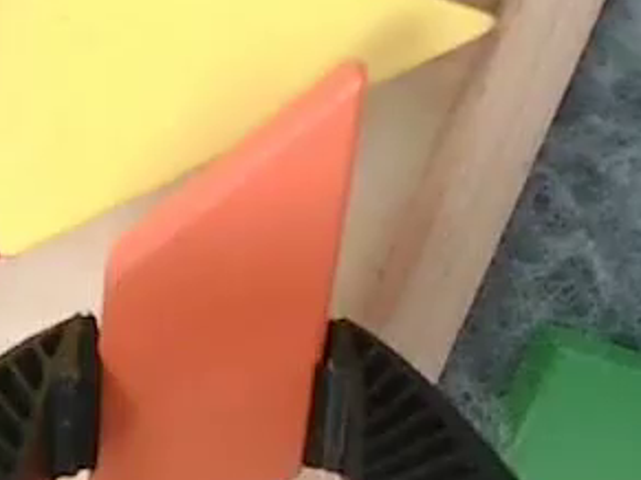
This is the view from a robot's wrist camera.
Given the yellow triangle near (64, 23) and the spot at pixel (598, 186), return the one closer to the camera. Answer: yellow triangle near (64, 23)
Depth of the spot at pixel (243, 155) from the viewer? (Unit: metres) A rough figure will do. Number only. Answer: 0.11
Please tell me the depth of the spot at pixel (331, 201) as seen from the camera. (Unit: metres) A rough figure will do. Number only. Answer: 0.11
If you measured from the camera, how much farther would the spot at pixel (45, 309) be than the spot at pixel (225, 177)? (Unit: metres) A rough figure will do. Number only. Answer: 0.03
